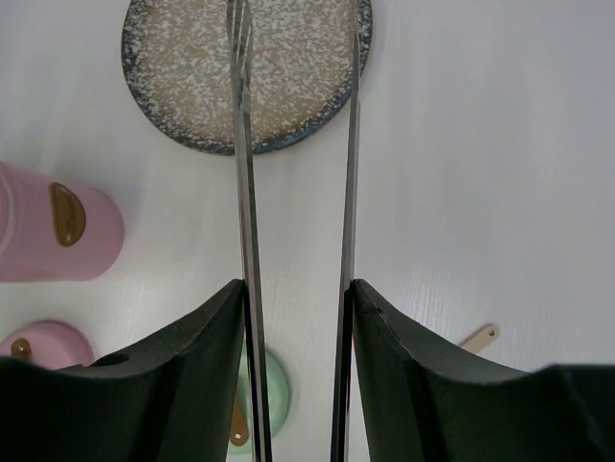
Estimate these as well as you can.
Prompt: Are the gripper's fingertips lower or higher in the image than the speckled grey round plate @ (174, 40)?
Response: Lower.

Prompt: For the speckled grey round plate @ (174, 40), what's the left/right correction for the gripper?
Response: Left by 0.145 m.

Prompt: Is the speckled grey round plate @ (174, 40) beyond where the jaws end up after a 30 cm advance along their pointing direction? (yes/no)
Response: Yes.

